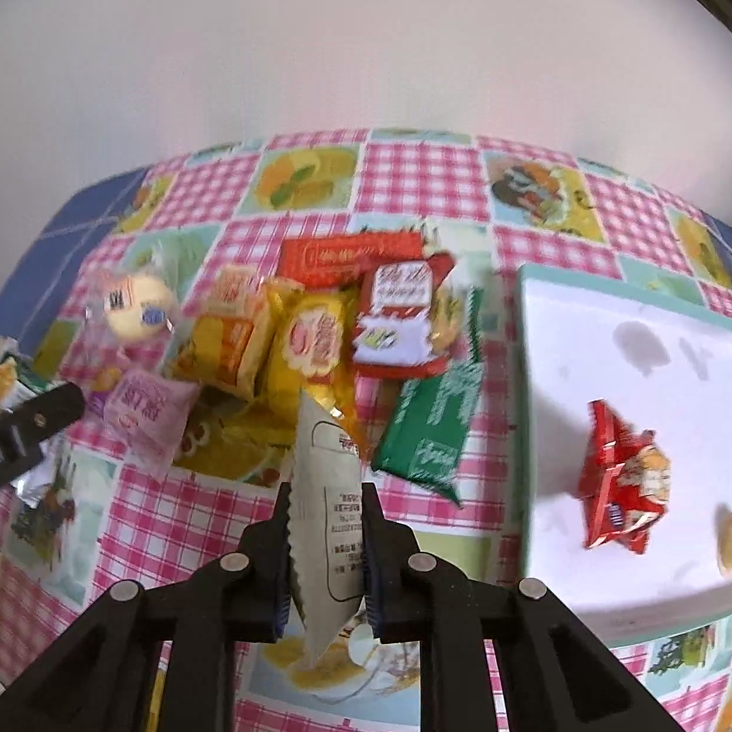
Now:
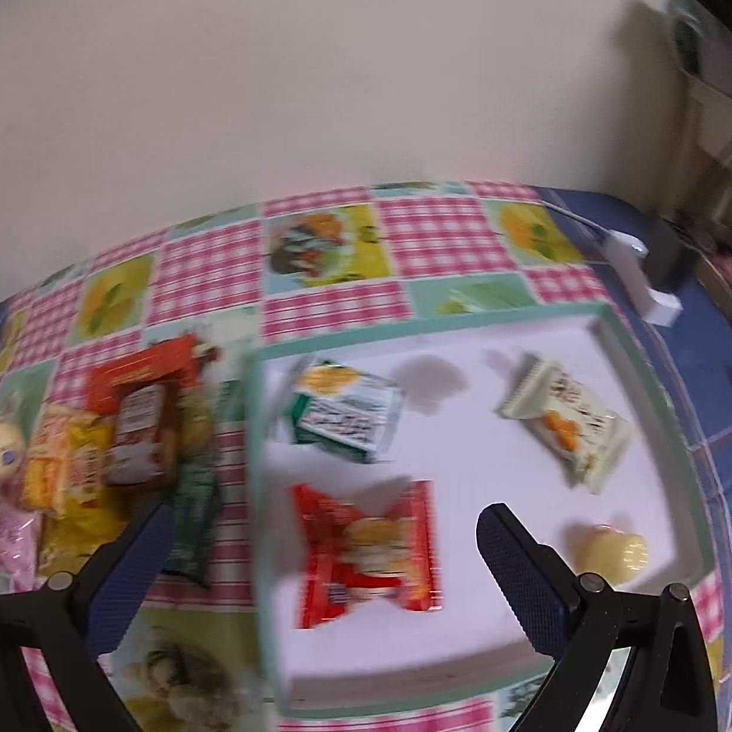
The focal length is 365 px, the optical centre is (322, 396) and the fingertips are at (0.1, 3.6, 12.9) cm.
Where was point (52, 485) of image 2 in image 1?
[238, 351]
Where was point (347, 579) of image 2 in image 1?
[629, 501]
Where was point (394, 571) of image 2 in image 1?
[663, 499]
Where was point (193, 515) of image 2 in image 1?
[461, 416]
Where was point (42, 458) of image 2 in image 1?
[227, 317]
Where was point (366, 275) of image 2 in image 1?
[584, 235]
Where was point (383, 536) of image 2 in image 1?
[660, 463]
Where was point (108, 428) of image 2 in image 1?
[340, 299]
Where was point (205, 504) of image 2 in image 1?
[471, 406]
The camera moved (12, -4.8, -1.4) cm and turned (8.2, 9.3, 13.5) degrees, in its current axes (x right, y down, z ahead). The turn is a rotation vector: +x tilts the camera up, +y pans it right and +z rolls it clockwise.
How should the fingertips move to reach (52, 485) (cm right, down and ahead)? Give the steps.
Same point in image 1: (238, 351)
Lens distortion: too large to triangulate
Depth by eye ≈ 21.3 cm
Right of the camera ≈ -20.2 cm
Down from the camera ≈ 6.6 cm
Offset = (right, down, depth) − fingertips = (-20.2, 6.6, 21.3) − (0.1, 3.6, 12.9) = (-20.3, 3.0, 8.4) cm
Between the fingers? no
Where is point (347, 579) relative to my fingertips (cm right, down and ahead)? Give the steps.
Same point in image 1: (629, 501)
Lens distortion: too large to triangulate
Depth by eye ≈ 15.0 cm
Right of the camera ≈ 1.1 cm
Down from the camera ≈ 8.2 cm
Offset = (right, down, depth) − fingertips = (1.1, 8.2, 15.0) − (0.1, 3.6, 12.9) = (1.0, 4.6, 2.1) cm
Between the fingers? no
